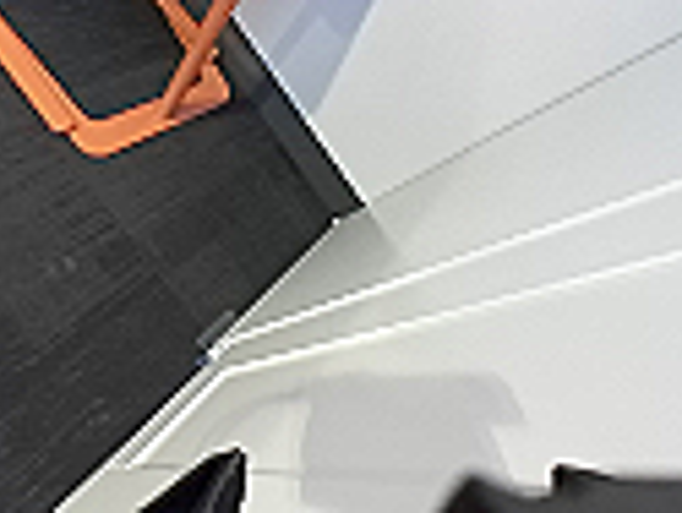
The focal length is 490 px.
The camera is separated from pixel (428, 313) by 541 millimetres.
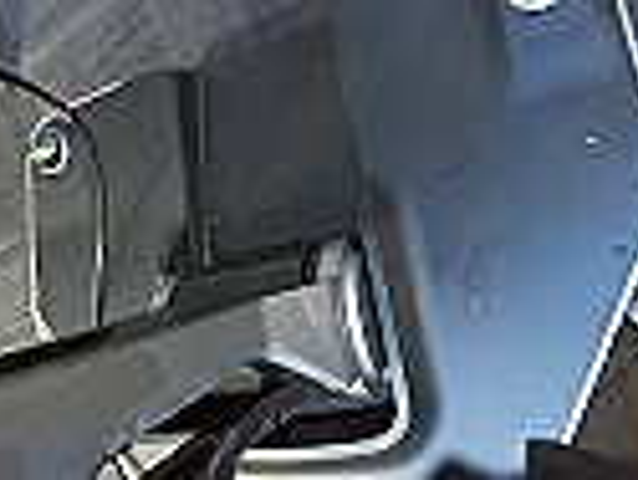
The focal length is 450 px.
The camera is separated from pixel (104, 278) by 504 millimetres.
